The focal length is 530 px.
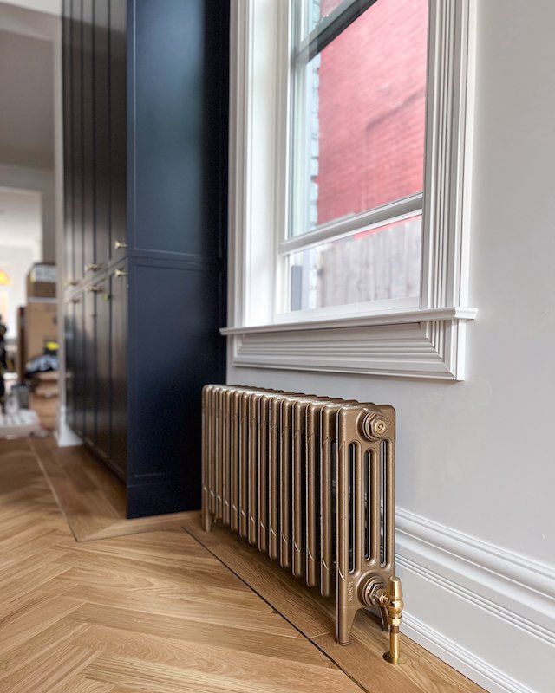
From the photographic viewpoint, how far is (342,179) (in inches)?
210

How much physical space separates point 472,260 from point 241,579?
1163mm

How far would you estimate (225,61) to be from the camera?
7.86 feet

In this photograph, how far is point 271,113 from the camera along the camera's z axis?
7.40 feet

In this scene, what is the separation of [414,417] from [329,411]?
24 cm

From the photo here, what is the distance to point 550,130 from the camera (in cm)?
105

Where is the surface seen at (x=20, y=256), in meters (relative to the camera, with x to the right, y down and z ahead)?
(-6.64, -2.32, 13.67)

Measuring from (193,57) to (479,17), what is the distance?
149 cm

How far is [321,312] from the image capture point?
1.96 m

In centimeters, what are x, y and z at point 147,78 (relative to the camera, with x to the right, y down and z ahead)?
(-55, -113, 223)

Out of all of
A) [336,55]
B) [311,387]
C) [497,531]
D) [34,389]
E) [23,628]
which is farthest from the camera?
[34,389]

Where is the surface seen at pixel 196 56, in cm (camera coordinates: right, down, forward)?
(-36, -128, 234)

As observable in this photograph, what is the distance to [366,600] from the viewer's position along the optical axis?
128 centimetres

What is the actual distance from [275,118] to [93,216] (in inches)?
47.6

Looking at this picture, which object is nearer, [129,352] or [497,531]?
[497,531]

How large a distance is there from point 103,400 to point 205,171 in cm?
126

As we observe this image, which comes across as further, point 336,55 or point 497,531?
point 336,55

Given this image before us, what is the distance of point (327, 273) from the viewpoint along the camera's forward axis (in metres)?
5.25

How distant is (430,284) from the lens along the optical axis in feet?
4.26

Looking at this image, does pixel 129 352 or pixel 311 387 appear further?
pixel 129 352

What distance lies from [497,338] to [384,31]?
4.26 m

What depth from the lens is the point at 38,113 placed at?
19.2ft

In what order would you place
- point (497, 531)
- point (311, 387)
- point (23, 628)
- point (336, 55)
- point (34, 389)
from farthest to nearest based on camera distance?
1. point (34, 389)
2. point (336, 55)
3. point (311, 387)
4. point (23, 628)
5. point (497, 531)
